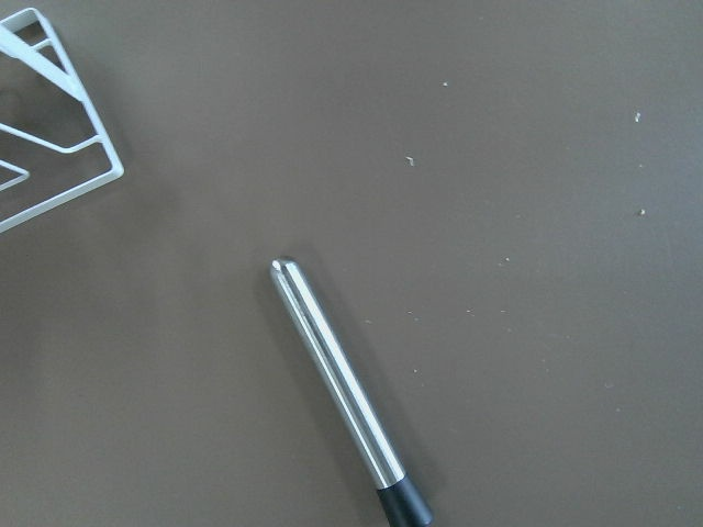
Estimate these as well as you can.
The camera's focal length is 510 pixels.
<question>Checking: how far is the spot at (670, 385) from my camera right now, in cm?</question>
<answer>Looks like 37.0 centimeters.</answer>
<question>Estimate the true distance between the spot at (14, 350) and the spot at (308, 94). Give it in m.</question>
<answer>Close to 0.271 meters.</answer>
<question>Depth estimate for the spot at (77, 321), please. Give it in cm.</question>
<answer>That's 35.5 centimeters.</answer>
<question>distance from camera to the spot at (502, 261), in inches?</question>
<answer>It's about 14.4 inches away.</answer>
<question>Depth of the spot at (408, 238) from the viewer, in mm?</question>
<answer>Roughly 364 millimeters from the viewpoint.</answer>
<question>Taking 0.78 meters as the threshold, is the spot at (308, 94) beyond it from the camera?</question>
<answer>no</answer>
